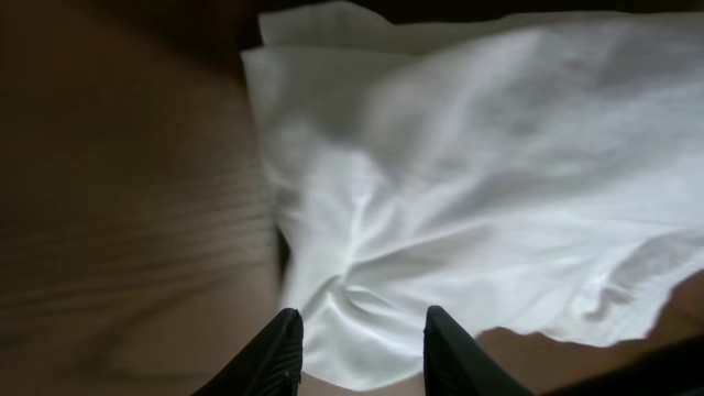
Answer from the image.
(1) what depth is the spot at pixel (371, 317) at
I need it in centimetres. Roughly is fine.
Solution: 20 cm
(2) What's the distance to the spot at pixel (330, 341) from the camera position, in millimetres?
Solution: 207 mm
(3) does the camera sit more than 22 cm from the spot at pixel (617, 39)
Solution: no
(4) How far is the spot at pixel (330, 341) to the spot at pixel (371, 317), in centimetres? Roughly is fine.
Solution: 3 cm
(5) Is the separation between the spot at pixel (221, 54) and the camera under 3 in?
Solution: no
